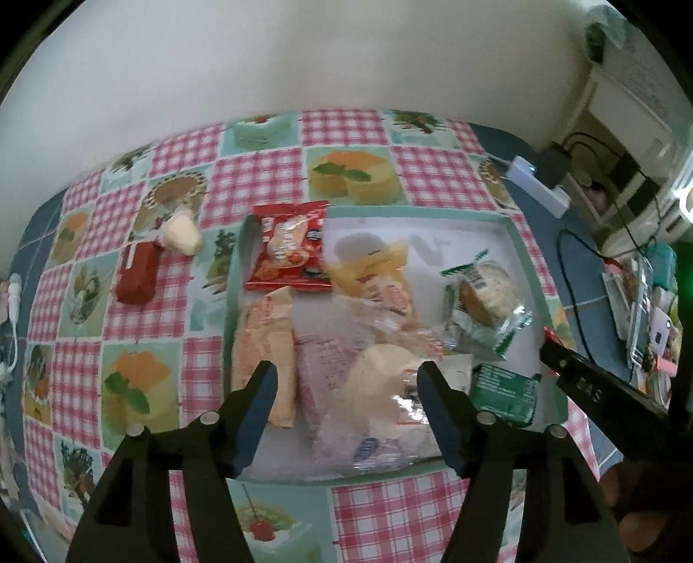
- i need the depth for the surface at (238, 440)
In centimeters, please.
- I'd say 6.7 centimeters.
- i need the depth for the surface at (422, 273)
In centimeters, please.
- About 24.9 centimeters.
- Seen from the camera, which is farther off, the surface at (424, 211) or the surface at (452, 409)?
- The farther one is the surface at (424, 211).
